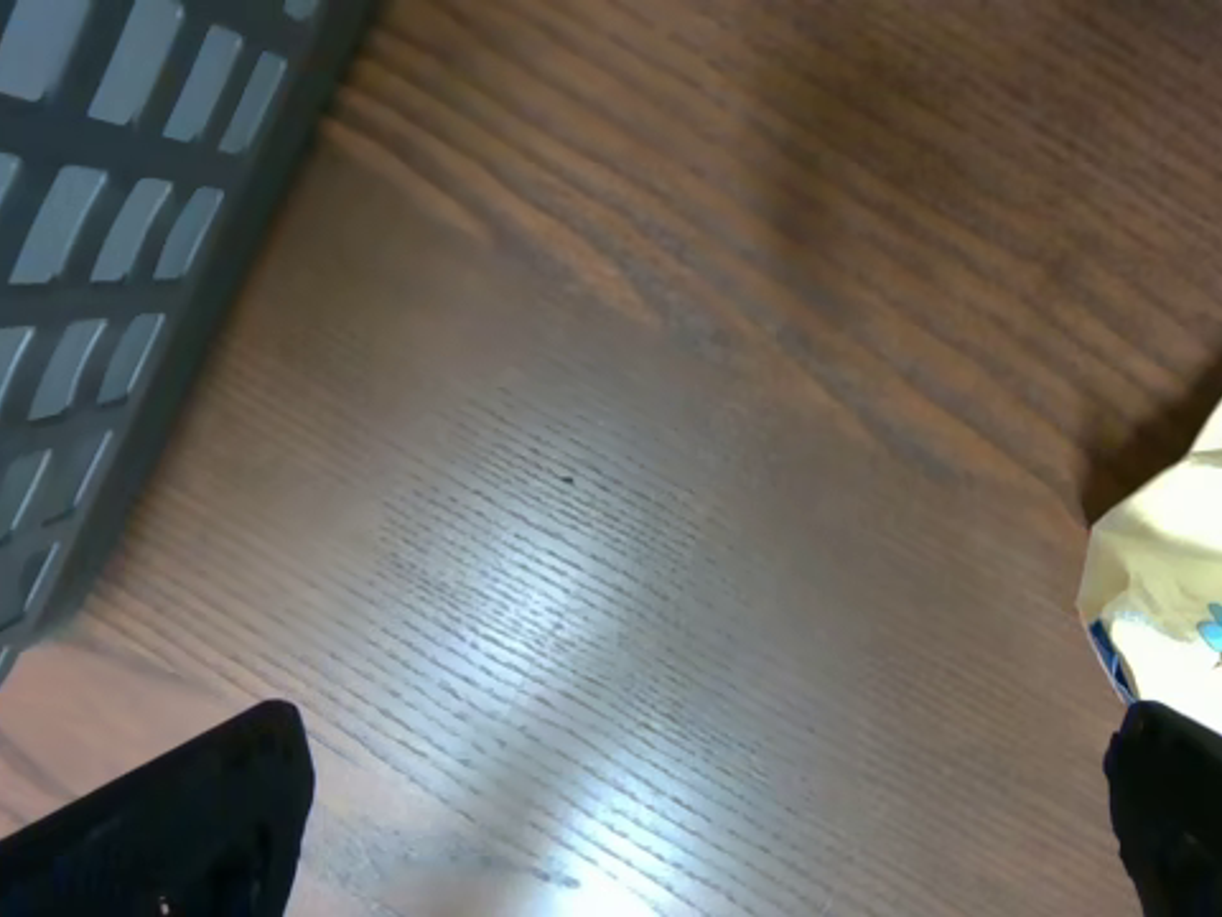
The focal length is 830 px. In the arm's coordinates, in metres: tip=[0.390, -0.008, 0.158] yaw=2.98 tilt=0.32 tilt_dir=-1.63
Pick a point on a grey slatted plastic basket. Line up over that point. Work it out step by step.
Grey slatted plastic basket: pixel (98, 123)
Where the gripper would land: (717, 495)
Offset right in the image ≈ -0.114 m
Offset up in the image ≈ 0.087 m
Image right, in the arm's axes = (cos(yaw), sin(yaw)) = (cos(2.98), sin(2.98)) = (-0.987, 0.161)
Image up, in the arm's axes = (-sin(yaw), cos(yaw)) = (-0.161, -0.987)
Move = offset right × image right + offset up × image up = -0.114 × (-0.987, 0.161) + 0.087 × (-0.161, -0.987) = (0.099, -0.104) m
New position = tip + move = (0.390, -0.008) + (0.099, -0.104) = (0.489, -0.112) m
Length of the move = √(0.099² + (-0.104)²) = 0.144 m
Lined up before the move (within 0.02 m)? 0.144 ≥ 0.02, so no
